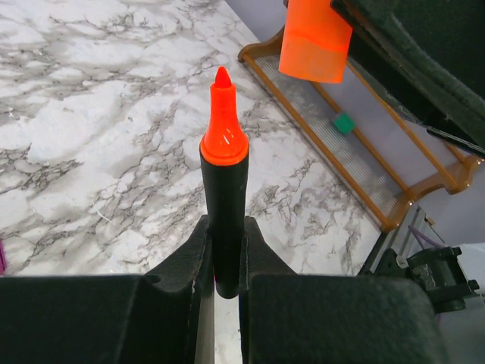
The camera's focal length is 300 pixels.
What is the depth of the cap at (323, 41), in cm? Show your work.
Real size ~ 1.8 cm
Edge pixels: (283, 35), (349, 45)
Size in the image = sqrt((349 - 283)**2 + (45 - 35)**2) = 67 px
Distance from the camera = focal length * real size / size in the image = 300 * 1.8 / 67 = 8.1 cm
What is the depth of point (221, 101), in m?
0.08
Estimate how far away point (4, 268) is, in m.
0.27
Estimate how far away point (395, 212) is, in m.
0.64
